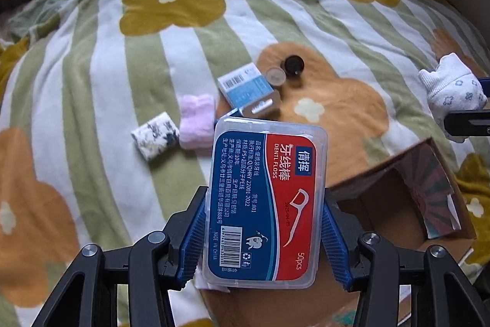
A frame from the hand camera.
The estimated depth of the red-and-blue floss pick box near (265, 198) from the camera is 10.3 cm.
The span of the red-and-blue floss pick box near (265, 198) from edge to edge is 5.3 cm.
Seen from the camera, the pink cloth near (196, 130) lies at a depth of 32.9 cm.
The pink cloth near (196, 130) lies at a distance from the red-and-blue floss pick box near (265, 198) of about 24.8 cm.
